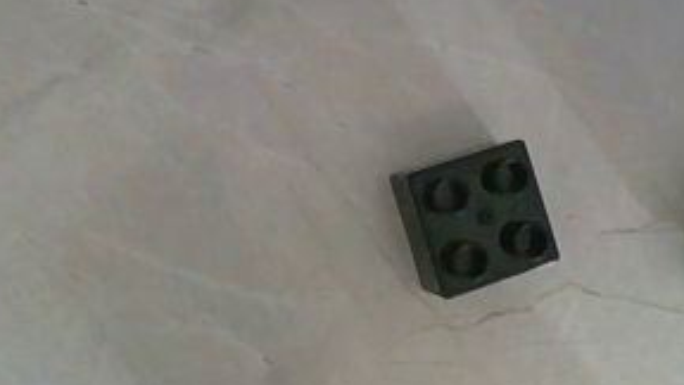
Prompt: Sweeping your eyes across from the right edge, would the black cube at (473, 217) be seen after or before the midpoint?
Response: before

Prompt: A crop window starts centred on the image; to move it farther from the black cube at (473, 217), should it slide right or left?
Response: left

